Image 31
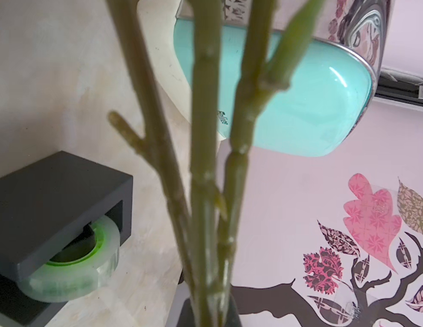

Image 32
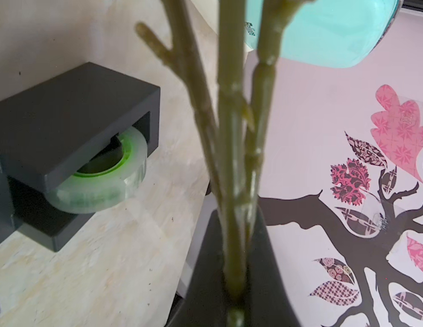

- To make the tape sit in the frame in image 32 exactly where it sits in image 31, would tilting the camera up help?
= yes
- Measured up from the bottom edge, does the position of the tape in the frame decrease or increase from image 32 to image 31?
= decrease
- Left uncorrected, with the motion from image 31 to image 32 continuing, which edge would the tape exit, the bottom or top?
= top
